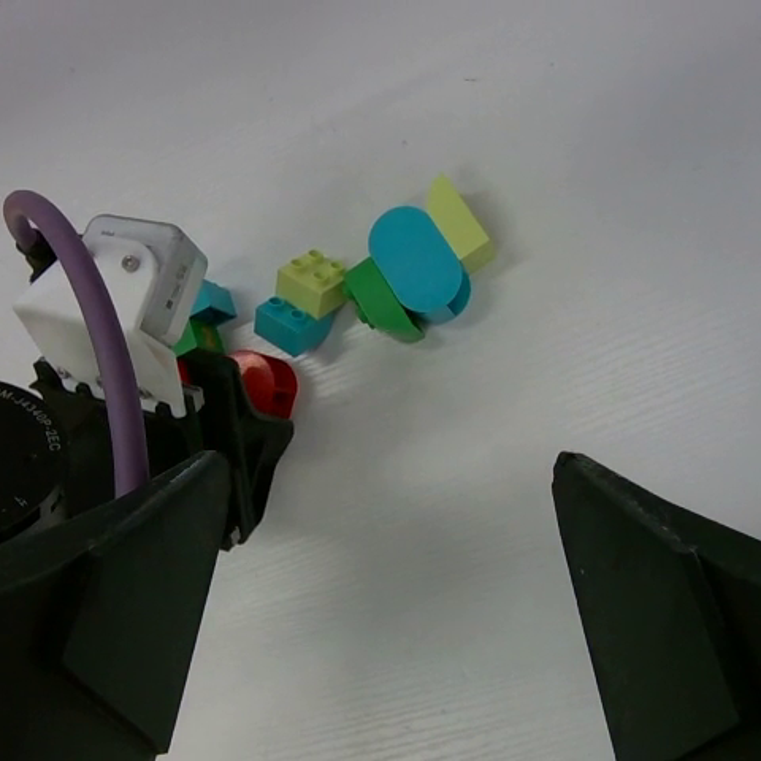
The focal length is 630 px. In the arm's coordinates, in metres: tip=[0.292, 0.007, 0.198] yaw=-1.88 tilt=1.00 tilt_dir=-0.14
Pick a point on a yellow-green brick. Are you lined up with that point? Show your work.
Yellow-green brick: pixel (451, 214)
Spot straight below the gripper: (490, 458)
Offset right in the picture ≈ -0.014 m
Offset up in the picture ≈ 0.128 m
Picture right, in the arm's axes = (cos(yaw), sin(yaw)) = (cos(-1.88), sin(-1.88)) = (-0.304, -0.953)
Picture up, in the arm's axes = (-sin(yaw), cos(yaw)) = (0.953, -0.304)
Move = offset right × picture right + offset up × picture up = -0.014 × (-0.304, -0.953) + 0.128 × (0.953, -0.304) = (0.126, -0.026) m
Goal = tip + move = (0.292, 0.007) + (0.126, -0.026) = (0.418, -0.019) m
Length of the move = √(0.126² + (-0.026)²) = 0.129 m
Lined up (within 0.02 m)? 0.129 ≥ 0.02, so no
